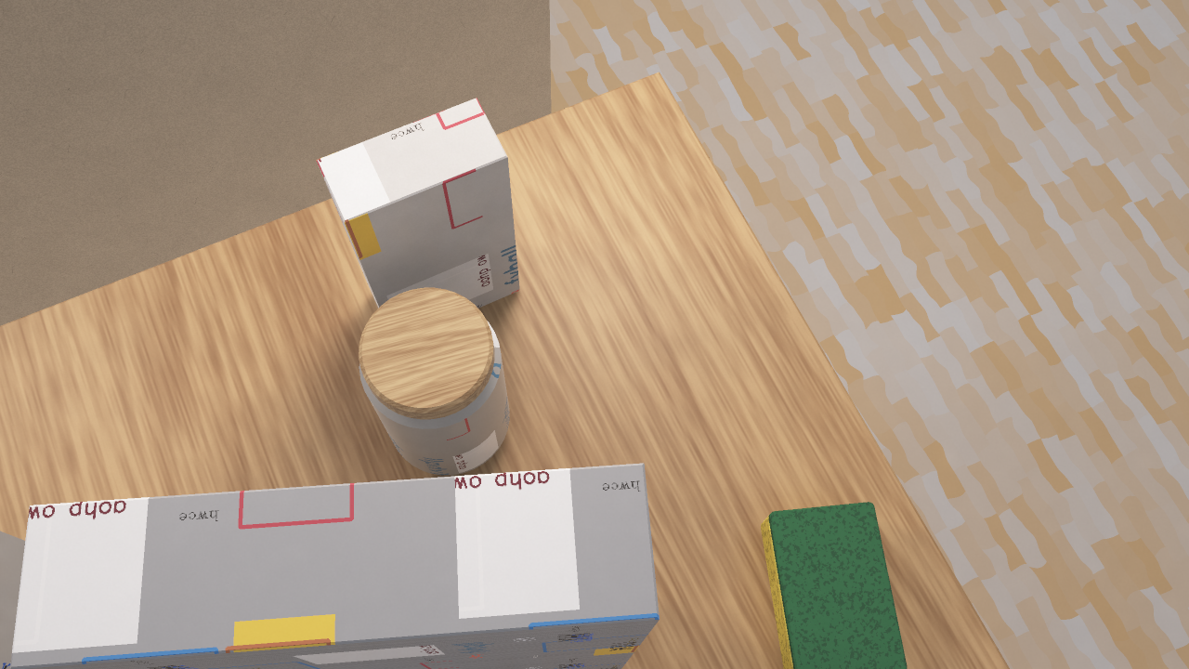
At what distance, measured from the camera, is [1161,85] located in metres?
1.488

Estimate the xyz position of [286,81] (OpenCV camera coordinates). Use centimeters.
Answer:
(-26.6, -21.9, 90.2)

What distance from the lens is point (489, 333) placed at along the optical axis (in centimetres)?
53.0

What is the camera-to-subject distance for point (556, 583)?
34.1 centimetres

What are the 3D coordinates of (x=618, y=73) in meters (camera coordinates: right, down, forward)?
(0.033, -0.366, 1.468)

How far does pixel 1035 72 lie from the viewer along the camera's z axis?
58.68 inches

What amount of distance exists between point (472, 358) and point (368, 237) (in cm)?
8.1

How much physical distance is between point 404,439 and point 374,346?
6.4cm

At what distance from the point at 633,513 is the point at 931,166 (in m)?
1.202

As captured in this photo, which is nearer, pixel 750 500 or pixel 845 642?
pixel 845 642

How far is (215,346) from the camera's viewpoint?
2.141ft

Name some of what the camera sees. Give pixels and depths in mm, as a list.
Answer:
- box (429, 207): 528 mm

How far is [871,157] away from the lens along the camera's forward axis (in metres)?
1.430

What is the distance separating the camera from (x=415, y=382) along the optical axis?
518mm

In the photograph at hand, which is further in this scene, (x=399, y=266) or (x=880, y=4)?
(x=880, y=4)

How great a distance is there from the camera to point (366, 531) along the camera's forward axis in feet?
1.133

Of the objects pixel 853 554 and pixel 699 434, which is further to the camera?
pixel 699 434

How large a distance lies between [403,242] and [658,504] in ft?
0.714
